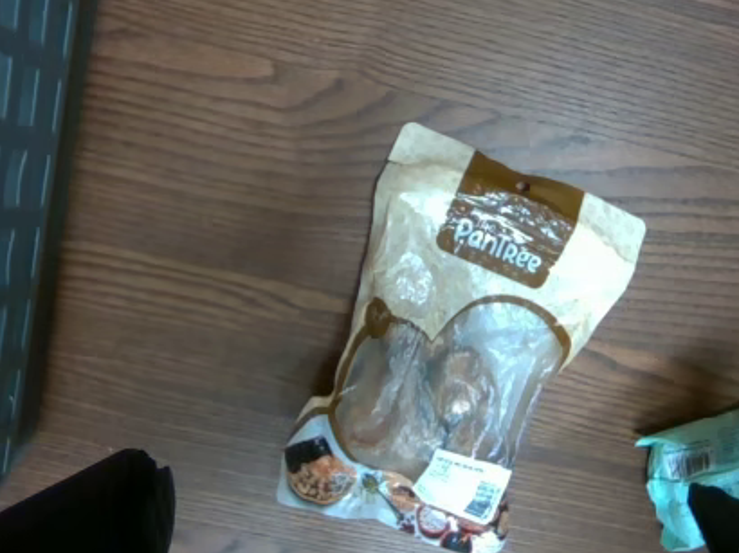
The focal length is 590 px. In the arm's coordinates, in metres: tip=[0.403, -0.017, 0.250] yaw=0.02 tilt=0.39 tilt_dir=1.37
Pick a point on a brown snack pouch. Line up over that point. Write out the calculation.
Brown snack pouch: pixel (501, 251)
Where the gripper would land: (406, 307)
Error right in the picture ≈ 0.054 m
Error up in the picture ≈ 0.030 m
Picture right, in the arm's axes = (cos(yaw), sin(yaw)) = (cos(0.02), sin(0.02)) = (1.000, 0.020)
Picture up, in the arm's axes = (-sin(yaw), cos(yaw)) = (-0.020, 1.000)
Move = error right · picture right + error up · picture up = 0.054 · (1.000, 0.020) + 0.030 · (-0.020, 1.000) = (0.053, 0.031) m
Goal = tip + move = (0.403, -0.017) + (0.053, 0.031) = (0.456, 0.014) m
Length of the move = √(0.053² + 0.031²) = 0.061 m
Lined up already (within 0.02 m)? 0.061 ≥ 0.02, so no
